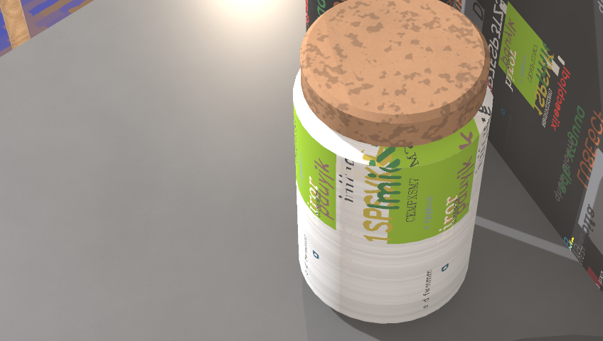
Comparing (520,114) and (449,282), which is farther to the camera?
(520,114)

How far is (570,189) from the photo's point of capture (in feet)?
1.477

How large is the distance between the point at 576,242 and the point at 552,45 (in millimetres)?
84

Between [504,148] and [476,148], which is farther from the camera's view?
[504,148]

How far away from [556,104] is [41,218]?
21.7 cm

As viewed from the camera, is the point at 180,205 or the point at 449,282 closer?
the point at 449,282

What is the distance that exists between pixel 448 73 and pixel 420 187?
3.9 centimetres

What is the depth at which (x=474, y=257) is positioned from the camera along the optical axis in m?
0.467

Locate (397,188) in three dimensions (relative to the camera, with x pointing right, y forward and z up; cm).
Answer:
(3.2, 37.9, -0.6)

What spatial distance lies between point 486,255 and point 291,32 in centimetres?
15.8

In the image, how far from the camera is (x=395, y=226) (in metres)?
0.394

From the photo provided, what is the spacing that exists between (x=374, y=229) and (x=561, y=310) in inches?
3.90

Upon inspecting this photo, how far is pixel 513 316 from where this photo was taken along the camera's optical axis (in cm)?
44.8

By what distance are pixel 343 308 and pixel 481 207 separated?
0.083 metres

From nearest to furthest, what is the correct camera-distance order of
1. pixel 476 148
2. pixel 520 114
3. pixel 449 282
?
pixel 476 148 → pixel 449 282 → pixel 520 114

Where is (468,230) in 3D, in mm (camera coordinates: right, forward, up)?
(61, 422, -22)

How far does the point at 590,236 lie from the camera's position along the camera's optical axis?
17.61 inches

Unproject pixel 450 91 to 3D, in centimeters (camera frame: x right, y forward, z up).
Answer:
(4.7, 36.5, 2.5)

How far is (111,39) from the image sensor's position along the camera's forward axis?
55.6 cm

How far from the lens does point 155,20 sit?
0.564 m

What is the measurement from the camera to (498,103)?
486mm

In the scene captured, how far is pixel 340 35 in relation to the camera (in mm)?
383

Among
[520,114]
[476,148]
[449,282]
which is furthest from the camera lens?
[520,114]
